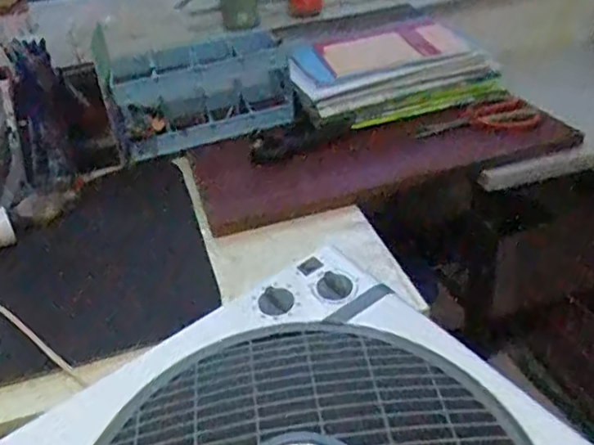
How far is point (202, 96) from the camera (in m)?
0.920
